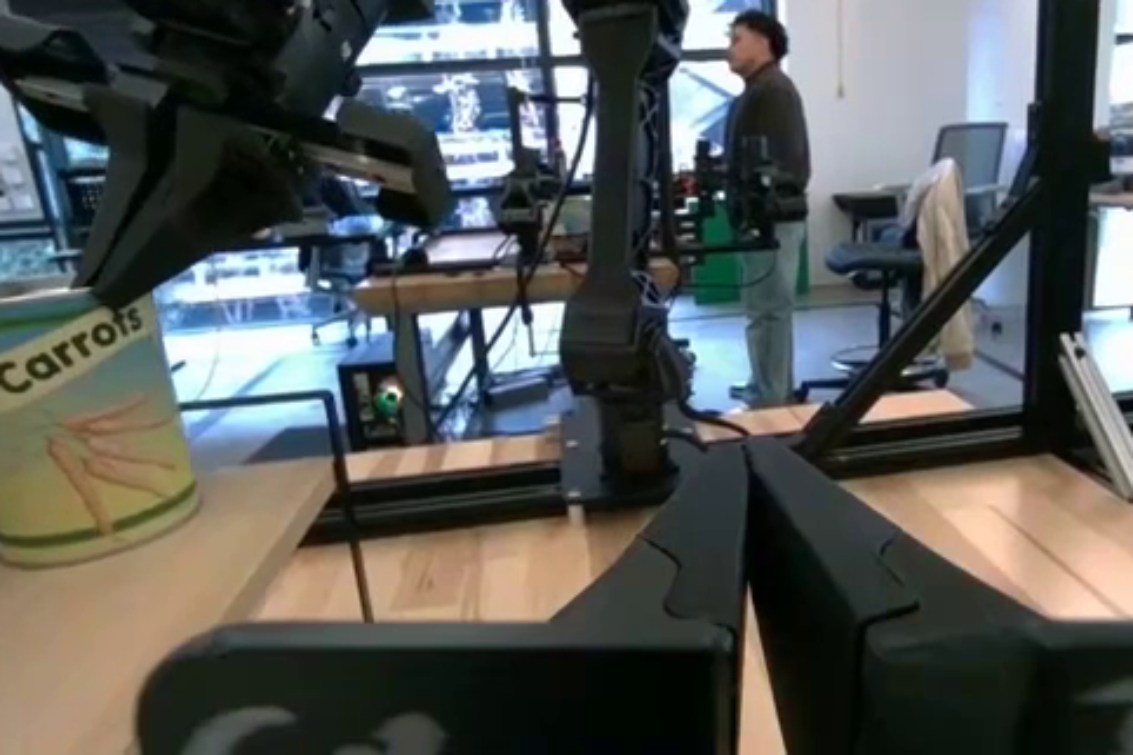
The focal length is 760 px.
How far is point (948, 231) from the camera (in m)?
2.967
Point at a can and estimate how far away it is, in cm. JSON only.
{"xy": [52, 368], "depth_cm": 26.0}
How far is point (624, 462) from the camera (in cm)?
62.1
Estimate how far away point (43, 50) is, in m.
0.287
